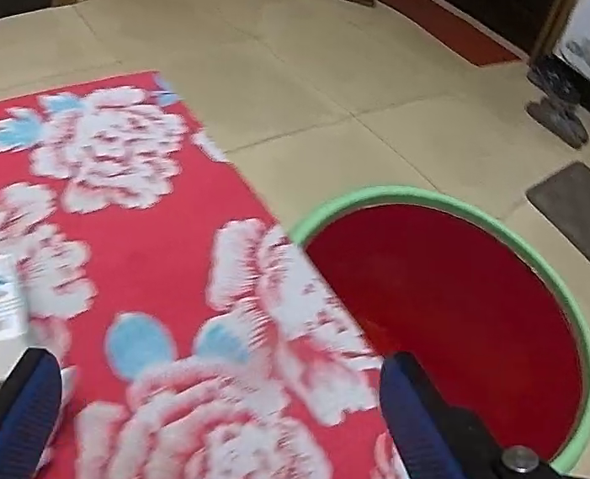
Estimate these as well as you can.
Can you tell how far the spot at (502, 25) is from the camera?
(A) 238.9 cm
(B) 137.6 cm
(A)
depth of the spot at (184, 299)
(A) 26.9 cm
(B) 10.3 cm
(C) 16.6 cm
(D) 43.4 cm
(A)
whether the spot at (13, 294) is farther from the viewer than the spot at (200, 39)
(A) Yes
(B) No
(B)
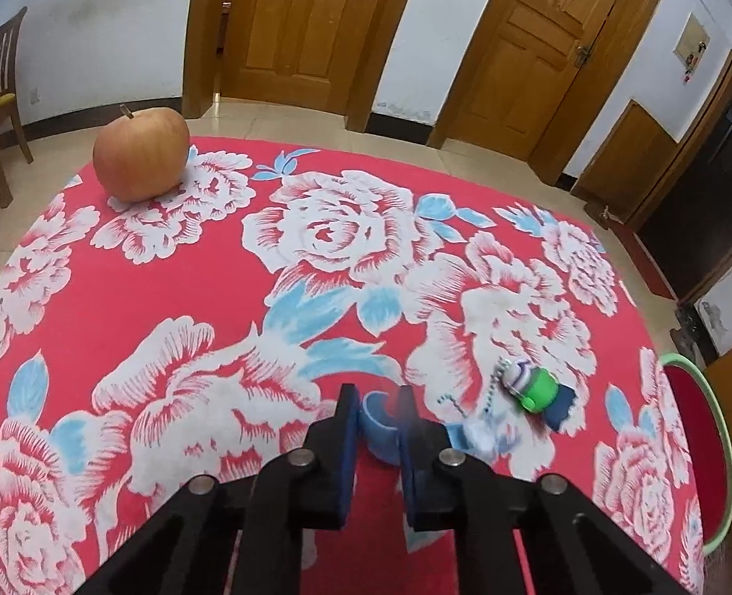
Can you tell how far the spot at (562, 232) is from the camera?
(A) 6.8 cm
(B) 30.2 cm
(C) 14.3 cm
(B)
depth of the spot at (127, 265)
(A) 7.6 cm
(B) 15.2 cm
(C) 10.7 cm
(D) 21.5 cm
(B)
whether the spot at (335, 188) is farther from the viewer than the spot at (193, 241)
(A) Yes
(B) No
(A)
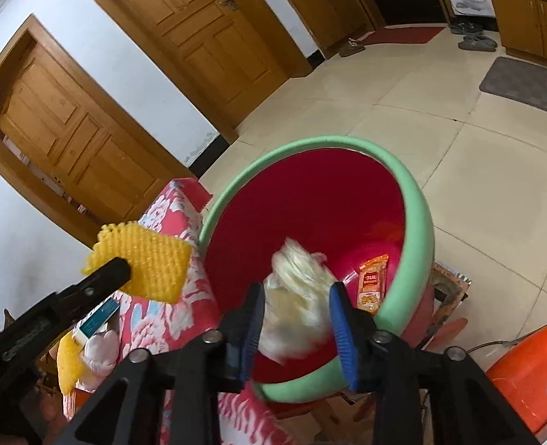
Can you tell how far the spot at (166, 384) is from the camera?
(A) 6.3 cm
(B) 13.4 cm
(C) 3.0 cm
(A)
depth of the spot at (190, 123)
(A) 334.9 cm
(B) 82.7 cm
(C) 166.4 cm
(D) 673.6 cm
(C)
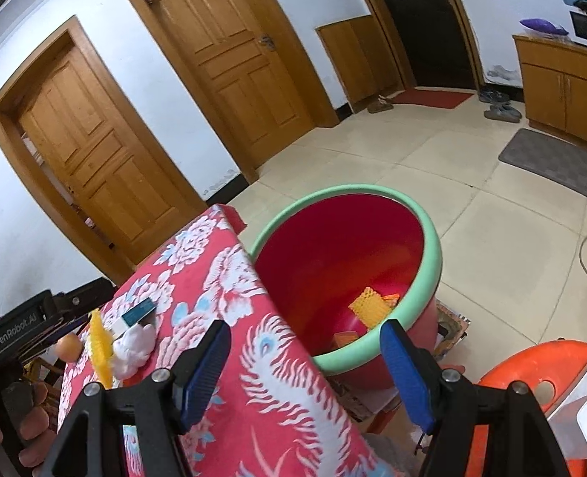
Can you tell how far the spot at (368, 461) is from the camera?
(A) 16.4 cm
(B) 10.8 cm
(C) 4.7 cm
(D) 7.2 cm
(B)
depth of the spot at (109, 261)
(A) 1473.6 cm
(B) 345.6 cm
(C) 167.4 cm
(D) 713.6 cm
(C)
